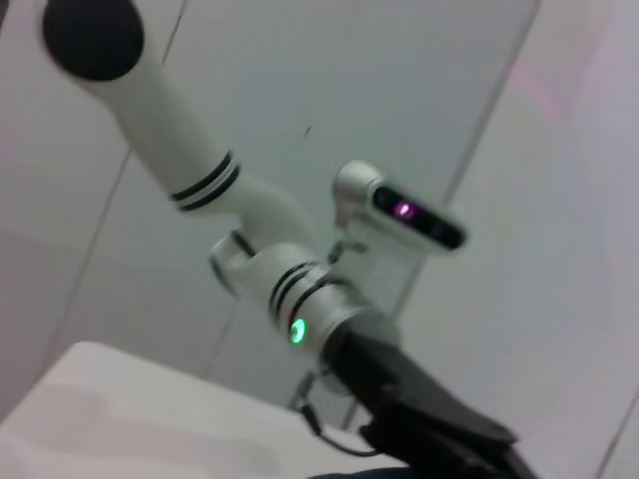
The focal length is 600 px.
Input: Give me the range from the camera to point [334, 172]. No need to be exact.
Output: Around 148 cm
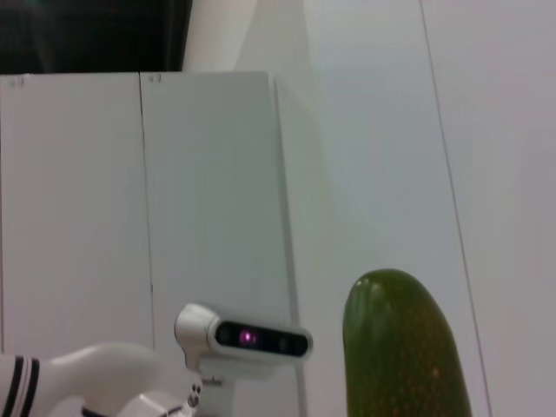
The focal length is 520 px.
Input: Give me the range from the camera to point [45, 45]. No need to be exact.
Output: Around 387 cm
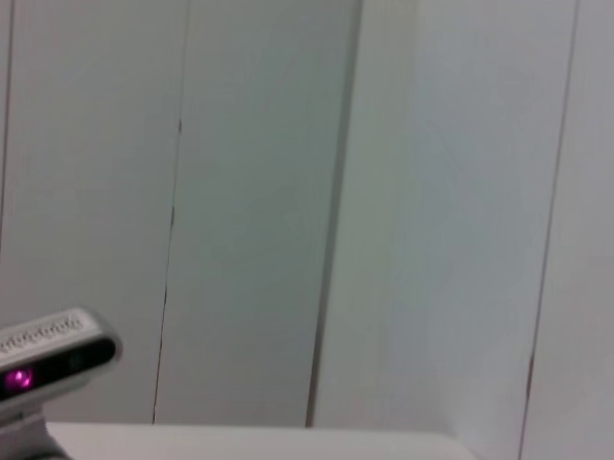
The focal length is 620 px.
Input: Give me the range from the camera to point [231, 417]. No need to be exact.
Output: Around 160 cm
